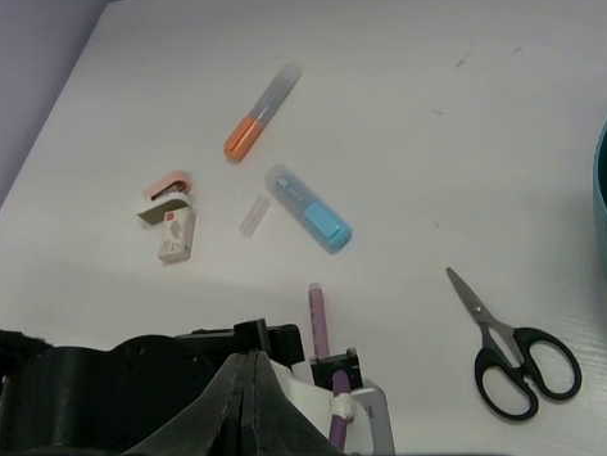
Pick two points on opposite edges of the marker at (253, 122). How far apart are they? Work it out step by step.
Physical size ≈ 12.3 cm
Endpoints: (228, 158), (294, 65)
Size in the image = √((294 − 228)² + (158 − 65)²) = 114 px
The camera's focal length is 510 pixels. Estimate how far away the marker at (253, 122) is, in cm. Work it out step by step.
Distance from the camera = focal length × physical size / size in the image = 510 × 12.3 / 114 = 55.0 cm
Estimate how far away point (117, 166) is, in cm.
64.2
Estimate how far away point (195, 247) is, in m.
0.514
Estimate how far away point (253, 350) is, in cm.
27.7
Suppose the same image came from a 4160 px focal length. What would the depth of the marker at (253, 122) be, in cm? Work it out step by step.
Distance from the camera = focal length × physical size / size in the image = 4160 × 12.3 / 114 = 448.8 cm
